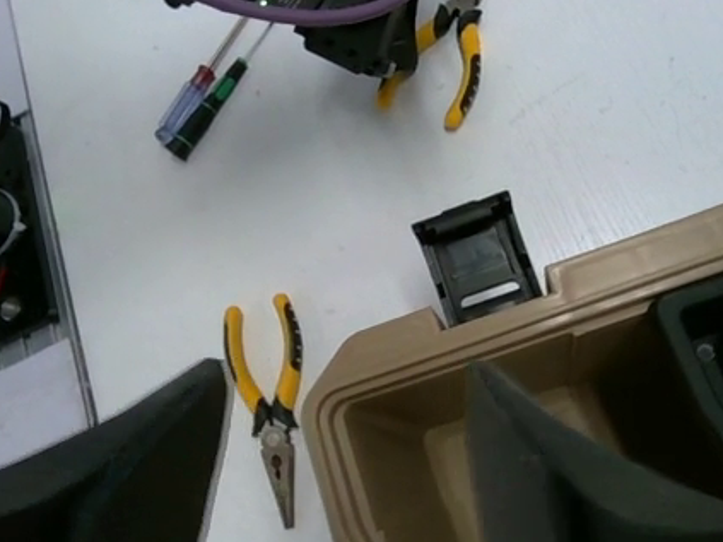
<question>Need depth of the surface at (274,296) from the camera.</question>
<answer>It's 50.3 centimetres away.</answer>
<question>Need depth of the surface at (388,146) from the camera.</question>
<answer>It's 51.5 centimetres away.</answer>
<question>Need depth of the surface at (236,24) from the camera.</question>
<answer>It's 58.9 centimetres away.</answer>
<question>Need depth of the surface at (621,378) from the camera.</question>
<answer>It's 40.1 centimetres away.</answer>
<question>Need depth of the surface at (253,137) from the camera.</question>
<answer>It's 55.1 centimetres away.</answer>
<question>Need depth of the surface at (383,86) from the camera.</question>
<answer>It's 52.7 centimetres away.</answer>
